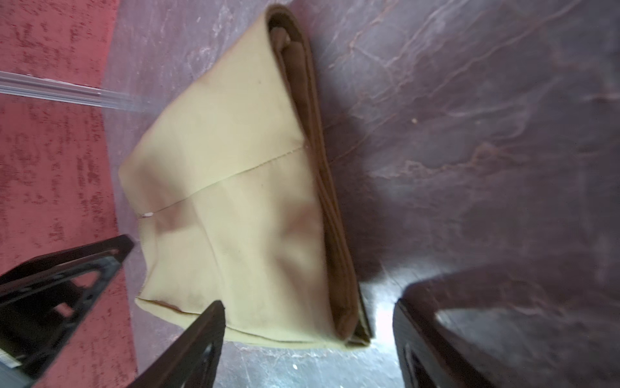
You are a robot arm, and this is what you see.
the folded-over roll ahead of fingertips along the tool axis: 66 mm
lateral correction for the folded-over roll: Left
Vertical direction from the gripper's centerline to the folded-over roll in wrist view: Up
